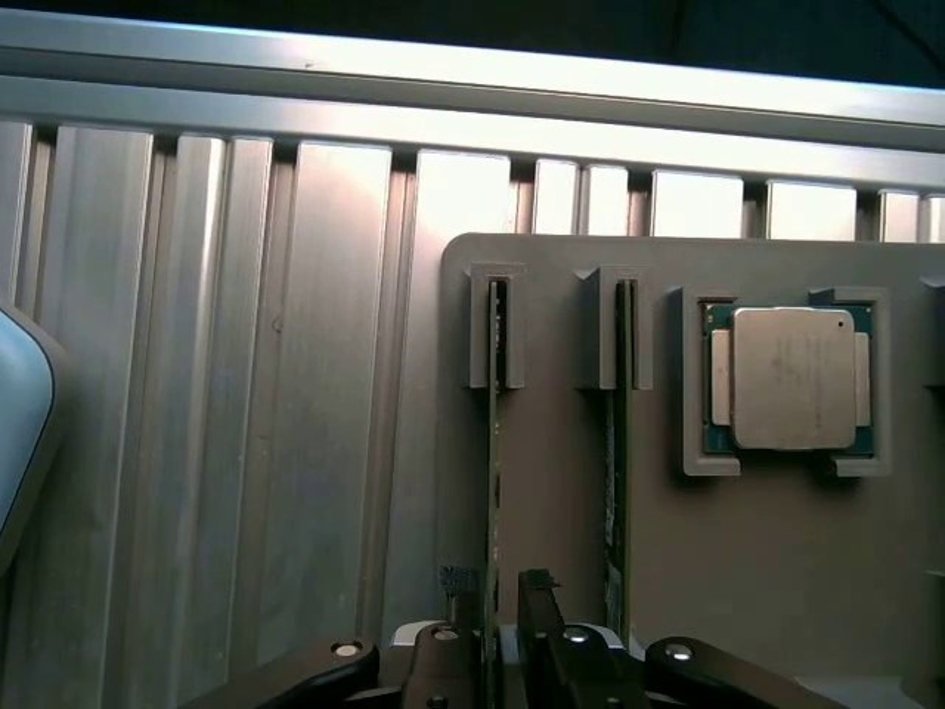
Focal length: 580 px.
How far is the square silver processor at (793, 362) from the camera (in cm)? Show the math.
Actual size ≈ 4.2 cm
Edge pixels: (793, 307), (793, 449)
Size in the image = 449 - 307 = 142 px
Depth = focal length × actual size / size in the image = 580 × 4.2 / 142 = 17.2 cm
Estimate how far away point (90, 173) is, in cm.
19.1
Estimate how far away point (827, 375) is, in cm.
17.3
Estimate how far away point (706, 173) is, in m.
0.20
